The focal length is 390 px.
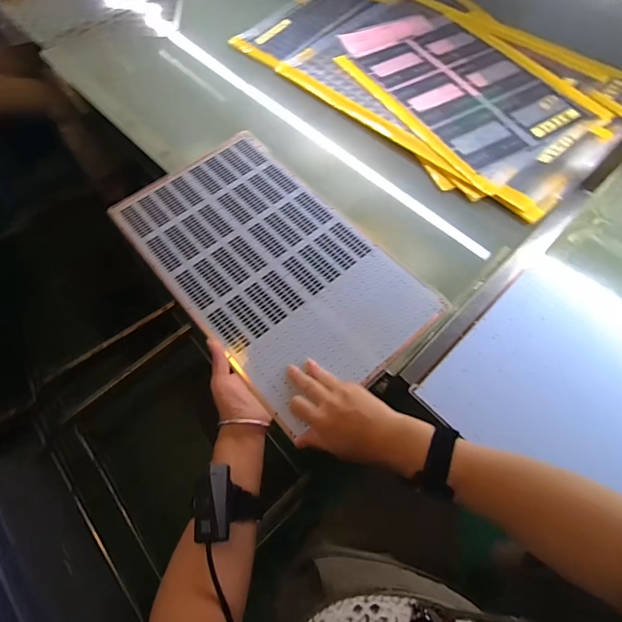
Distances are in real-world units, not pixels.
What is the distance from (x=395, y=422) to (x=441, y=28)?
903 mm

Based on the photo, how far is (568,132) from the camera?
74.7 centimetres

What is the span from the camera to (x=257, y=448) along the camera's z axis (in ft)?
1.540

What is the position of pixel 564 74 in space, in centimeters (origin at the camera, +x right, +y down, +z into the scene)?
(51.8, -49.2, 82.2)

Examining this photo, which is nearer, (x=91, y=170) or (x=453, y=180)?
(x=453, y=180)

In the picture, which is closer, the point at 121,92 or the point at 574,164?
the point at 574,164

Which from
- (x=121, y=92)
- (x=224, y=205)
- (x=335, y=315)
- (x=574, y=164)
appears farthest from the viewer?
(x=121, y=92)

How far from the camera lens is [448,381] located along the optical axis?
1.804 feet

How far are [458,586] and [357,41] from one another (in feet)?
3.545

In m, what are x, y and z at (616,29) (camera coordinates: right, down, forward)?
(0.604, -0.565, 0.796)

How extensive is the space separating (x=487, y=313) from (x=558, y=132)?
0.424m

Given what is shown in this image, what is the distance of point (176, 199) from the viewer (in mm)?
651

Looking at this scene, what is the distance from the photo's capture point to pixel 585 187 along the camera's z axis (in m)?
0.704

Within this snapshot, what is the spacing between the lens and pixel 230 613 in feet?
1.219

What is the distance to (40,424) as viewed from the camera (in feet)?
3.212

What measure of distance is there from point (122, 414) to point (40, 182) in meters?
0.870

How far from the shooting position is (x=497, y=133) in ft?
2.408

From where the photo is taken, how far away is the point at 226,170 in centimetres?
68.1

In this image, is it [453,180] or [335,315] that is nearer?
[335,315]

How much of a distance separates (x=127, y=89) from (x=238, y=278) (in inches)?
22.55

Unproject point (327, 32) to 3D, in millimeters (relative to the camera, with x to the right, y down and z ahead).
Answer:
(33, -638, 856)

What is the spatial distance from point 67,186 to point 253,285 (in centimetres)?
112.0

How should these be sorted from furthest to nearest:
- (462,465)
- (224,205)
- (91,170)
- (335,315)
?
(91,170) > (224,205) > (335,315) > (462,465)
